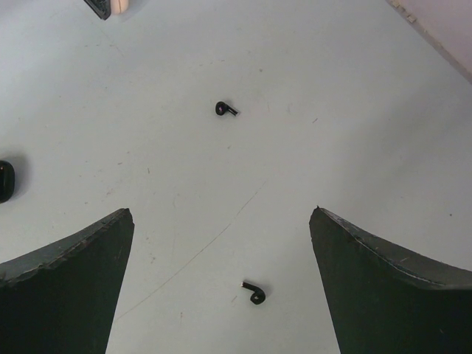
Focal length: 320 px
Operator: The black earbud at (257, 298), relative to the gripper: left side or right side?
A) left B) right
Robot: B
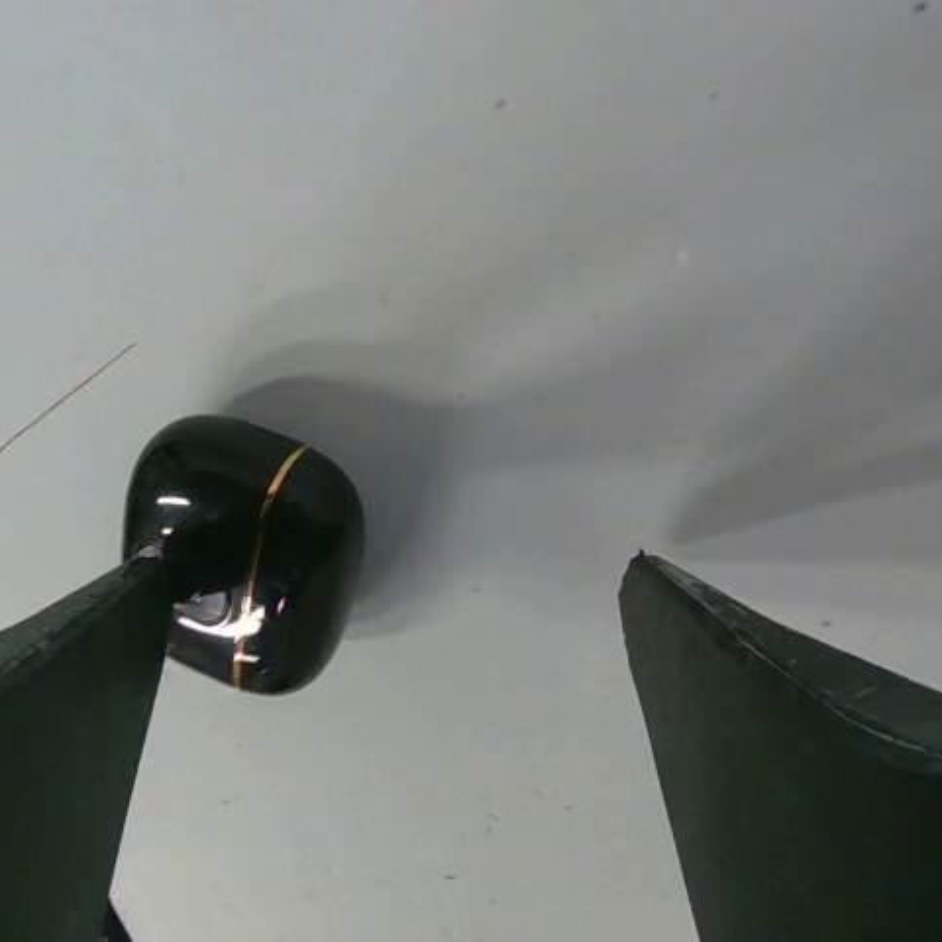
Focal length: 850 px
Operator: The black earbud at (242, 505), relative to the gripper: left side or right side?
A) right B) left
Robot: B
